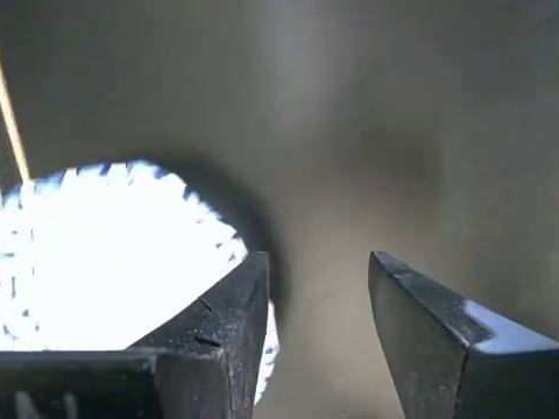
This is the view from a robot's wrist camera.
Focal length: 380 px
What distance is point x=199, y=231 from the camera at?
=> 194 mm
Can you tell how far point x=85, y=347 is from the camera?
=> 260 mm
Estimate the distance from the camera to point x=290, y=157.
=> 222 mm
What's the range from the camera to point x=184, y=125?
=> 229 mm
Let me know the depth of point x=437, y=251.
=> 218 mm
is point x=288, y=101 behind point x=409, y=369 depth-wise
Return a boolean.
=> True
